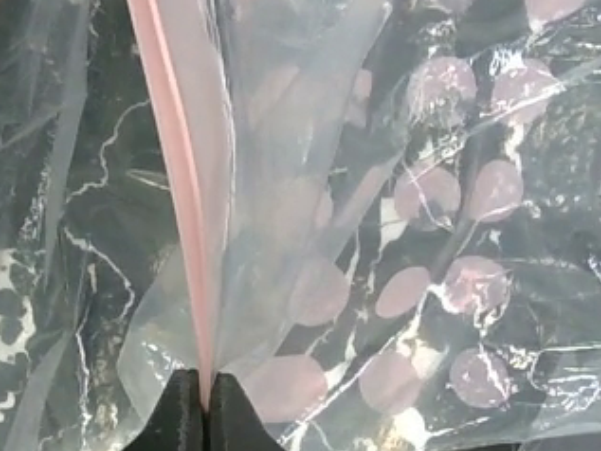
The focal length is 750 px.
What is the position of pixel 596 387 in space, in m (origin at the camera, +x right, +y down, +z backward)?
(0.128, 0.071, -0.332)

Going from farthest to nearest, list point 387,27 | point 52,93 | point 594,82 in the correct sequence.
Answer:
point 594,82 > point 387,27 > point 52,93

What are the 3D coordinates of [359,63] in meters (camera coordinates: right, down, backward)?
(0.021, -0.060, -0.288)

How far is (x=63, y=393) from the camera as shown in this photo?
0.279m

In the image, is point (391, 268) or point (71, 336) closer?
point (71, 336)

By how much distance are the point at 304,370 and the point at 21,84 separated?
15.5 centimetres

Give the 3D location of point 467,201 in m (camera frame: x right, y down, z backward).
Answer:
(0.066, -0.009, -0.311)

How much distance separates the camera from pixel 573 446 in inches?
13.21

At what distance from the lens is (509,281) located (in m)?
0.316

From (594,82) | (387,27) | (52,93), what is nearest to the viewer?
(52,93)

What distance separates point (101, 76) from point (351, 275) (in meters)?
0.125

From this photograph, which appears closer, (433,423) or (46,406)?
(46,406)

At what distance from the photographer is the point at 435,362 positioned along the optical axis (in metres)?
0.312

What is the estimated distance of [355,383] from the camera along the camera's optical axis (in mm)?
305

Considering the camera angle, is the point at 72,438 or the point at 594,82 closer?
the point at 72,438

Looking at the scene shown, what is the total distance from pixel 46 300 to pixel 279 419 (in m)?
0.104

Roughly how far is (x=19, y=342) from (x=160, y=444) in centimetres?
19.5

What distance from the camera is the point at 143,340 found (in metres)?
0.284

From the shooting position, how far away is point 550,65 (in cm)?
31.7

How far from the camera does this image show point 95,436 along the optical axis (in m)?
0.282

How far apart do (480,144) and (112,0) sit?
6.08 inches

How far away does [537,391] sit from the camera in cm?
32.3
